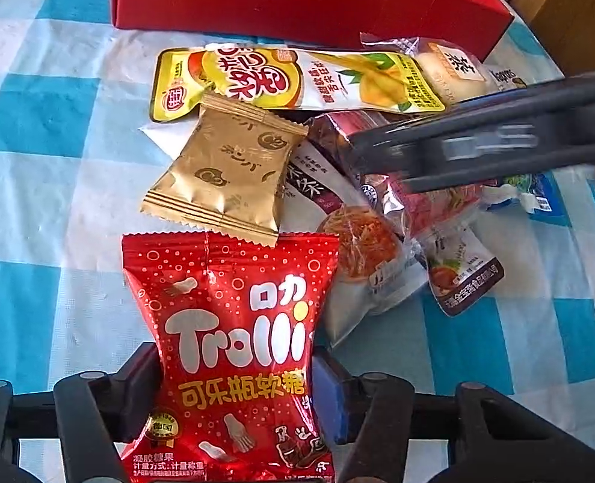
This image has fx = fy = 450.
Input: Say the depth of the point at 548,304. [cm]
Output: 25.2 cm
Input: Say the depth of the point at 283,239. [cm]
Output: 15.4 cm
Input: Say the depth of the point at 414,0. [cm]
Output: 26.7 cm
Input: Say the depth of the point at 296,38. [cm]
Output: 28.3 cm
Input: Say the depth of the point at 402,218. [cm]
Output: 18.4 cm
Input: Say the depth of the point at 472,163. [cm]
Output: 12.1 cm
